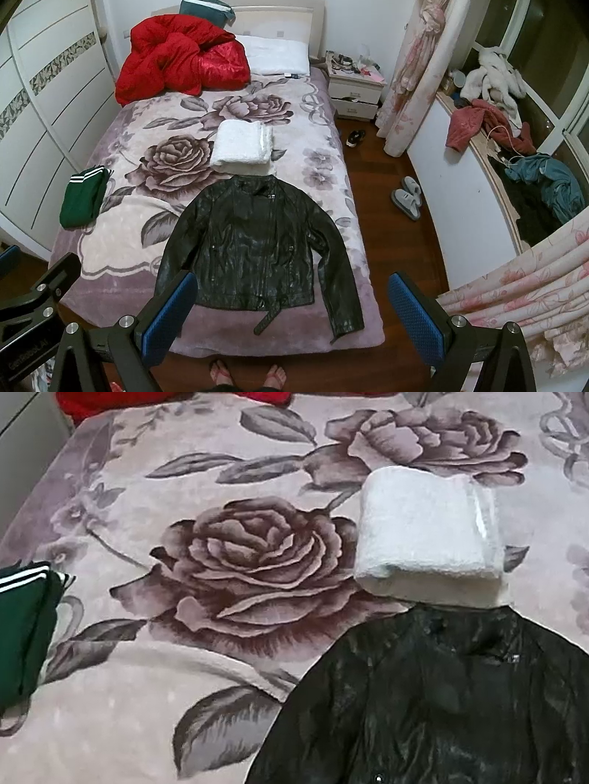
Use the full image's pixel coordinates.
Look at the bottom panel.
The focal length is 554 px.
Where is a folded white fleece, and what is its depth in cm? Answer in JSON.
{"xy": [431, 537], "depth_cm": 88.6}
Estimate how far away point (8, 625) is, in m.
0.866
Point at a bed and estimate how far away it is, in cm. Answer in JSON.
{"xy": [99, 767], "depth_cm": 76.5}
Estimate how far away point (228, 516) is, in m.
1.077
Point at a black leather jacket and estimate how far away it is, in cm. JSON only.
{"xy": [441, 777], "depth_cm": 73.6}
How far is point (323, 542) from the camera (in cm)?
103.1
